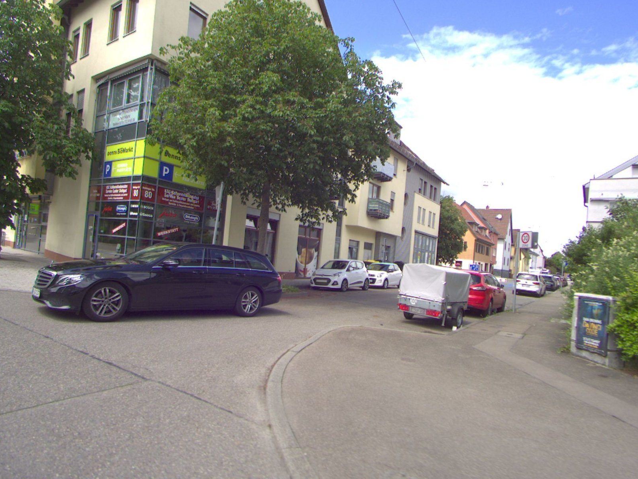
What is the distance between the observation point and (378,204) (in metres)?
28.4

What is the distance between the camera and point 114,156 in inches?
609

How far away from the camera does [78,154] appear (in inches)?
579

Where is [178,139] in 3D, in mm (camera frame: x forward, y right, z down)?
(10668, -3795, -2571)

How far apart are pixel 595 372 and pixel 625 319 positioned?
0.99 meters

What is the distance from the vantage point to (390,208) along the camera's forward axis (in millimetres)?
30052

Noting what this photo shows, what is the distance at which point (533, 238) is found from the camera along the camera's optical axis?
14136mm

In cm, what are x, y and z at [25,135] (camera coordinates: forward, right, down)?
(1414, -1051, -356)

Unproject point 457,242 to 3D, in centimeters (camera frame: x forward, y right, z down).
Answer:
(4688, 1647, 37)

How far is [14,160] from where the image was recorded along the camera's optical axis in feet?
51.9

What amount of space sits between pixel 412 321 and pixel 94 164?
14326 millimetres

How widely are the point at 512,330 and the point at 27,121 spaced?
17336mm

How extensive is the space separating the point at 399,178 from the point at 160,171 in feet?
74.3

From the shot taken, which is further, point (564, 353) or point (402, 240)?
point (402, 240)

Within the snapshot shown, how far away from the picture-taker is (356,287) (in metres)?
18.9

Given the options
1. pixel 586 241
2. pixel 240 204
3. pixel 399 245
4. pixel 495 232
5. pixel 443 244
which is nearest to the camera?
pixel 586 241

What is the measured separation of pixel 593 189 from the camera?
2444cm

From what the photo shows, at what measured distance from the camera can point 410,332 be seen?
8469mm

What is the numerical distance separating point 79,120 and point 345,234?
1774 centimetres

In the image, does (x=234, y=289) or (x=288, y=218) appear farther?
(x=288, y=218)

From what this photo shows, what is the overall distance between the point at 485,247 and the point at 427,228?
22.5 meters

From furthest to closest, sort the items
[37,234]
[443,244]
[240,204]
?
[443,244] > [37,234] > [240,204]

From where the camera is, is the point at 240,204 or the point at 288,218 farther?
the point at 288,218
